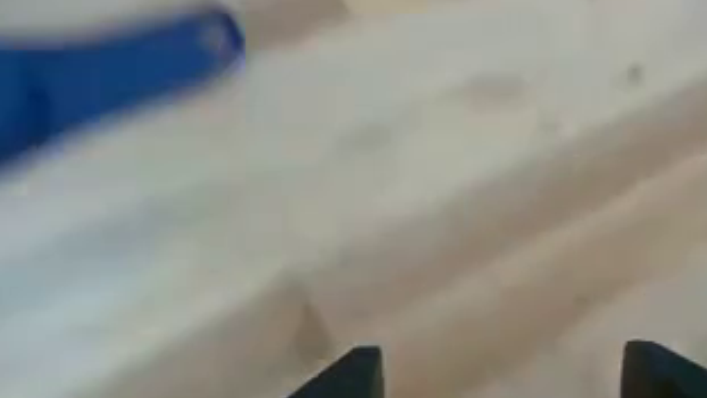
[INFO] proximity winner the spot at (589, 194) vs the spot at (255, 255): spot at (255, 255)
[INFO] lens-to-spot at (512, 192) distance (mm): 370
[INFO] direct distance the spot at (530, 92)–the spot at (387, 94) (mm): 88
